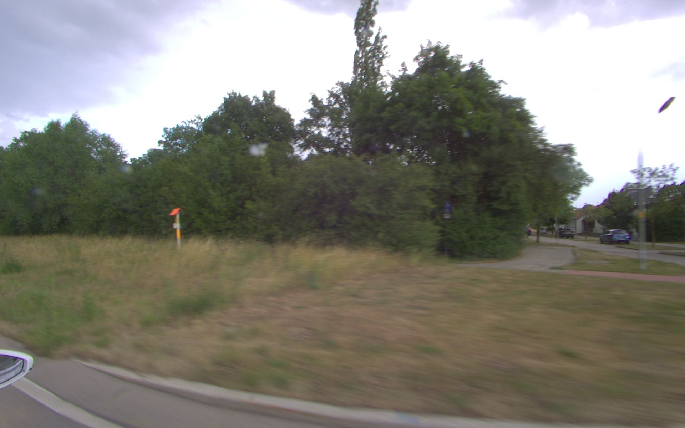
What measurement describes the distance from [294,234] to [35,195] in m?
27.7

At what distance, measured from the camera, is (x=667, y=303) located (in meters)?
6.74

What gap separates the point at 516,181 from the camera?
17092 mm

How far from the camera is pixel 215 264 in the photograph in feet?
30.2

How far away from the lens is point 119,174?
24.2m

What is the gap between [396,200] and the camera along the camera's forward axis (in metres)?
12.8

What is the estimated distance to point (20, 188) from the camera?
25981mm

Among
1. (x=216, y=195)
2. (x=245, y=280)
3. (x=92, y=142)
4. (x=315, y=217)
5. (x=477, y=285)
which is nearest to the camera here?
(x=245, y=280)

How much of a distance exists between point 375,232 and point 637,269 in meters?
10.3

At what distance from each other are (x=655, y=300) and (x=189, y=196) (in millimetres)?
18567

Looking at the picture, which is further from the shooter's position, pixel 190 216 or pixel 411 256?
pixel 190 216

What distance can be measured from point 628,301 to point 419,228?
7.15 m

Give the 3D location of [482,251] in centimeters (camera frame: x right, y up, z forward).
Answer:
(715, -154, 1791)

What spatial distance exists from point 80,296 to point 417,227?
10270 millimetres

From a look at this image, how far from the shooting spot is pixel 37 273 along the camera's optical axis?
34.5 ft

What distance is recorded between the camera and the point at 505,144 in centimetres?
1893

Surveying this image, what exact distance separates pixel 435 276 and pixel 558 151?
12544 mm

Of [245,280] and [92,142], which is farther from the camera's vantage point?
[92,142]

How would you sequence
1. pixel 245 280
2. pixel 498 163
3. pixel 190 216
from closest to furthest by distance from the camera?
pixel 245 280, pixel 498 163, pixel 190 216

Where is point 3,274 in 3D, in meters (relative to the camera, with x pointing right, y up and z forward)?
(-9.77, -1.49, 10.06)

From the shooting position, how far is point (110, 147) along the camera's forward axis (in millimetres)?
30525

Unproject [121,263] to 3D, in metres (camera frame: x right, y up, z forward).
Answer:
(-6.97, -1.31, 11.01)

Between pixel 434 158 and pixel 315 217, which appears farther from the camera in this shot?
pixel 434 158
